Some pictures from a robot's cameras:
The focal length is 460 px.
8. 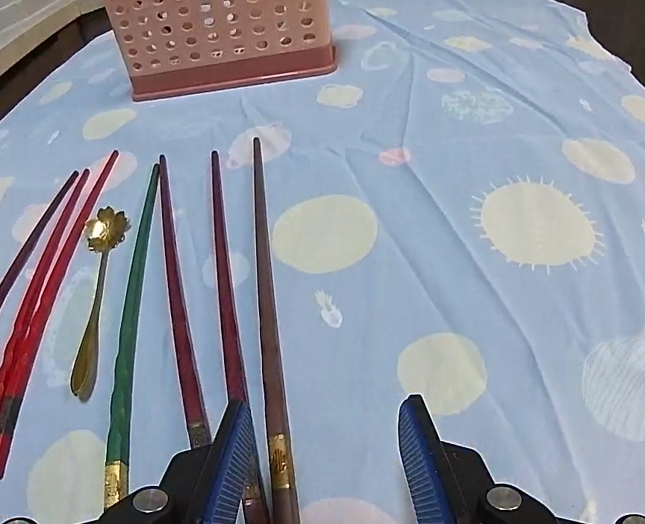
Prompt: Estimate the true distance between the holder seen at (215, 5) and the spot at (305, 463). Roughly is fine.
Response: Approximately 326 mm.

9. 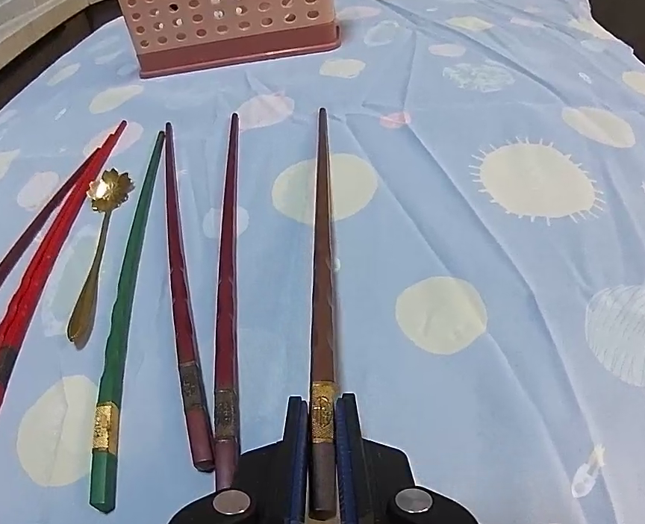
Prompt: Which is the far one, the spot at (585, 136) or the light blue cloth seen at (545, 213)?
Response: The spot at (585, 136).

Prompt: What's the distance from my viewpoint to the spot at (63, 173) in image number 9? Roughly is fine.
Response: Approximately 280 mm.

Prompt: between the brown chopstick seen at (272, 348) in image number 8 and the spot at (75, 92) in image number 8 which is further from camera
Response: The spot at (75, 92) in image number 8.

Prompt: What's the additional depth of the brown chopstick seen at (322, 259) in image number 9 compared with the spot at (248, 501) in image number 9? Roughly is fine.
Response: Approximately 117 mm.

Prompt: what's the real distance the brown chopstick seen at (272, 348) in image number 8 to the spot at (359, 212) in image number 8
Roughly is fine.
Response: Approximately 88 mm.

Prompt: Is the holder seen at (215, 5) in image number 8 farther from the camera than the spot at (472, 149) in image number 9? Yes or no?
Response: Yes.

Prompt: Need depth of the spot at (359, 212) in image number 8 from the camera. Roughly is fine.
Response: Approximately 233 mm.

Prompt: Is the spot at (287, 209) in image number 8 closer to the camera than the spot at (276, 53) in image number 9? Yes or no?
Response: Yes.

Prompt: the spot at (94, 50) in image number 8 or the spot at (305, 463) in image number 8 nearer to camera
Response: The spot at (305, 463) in image number 8.

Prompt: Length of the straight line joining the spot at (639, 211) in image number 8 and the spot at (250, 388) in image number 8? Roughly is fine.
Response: Approximately 225 mm.

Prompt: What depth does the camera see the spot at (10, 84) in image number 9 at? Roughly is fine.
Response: Approximately 593 mm.

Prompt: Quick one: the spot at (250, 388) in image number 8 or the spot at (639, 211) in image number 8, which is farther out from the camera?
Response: The spot at (639, 211) in image number 8.

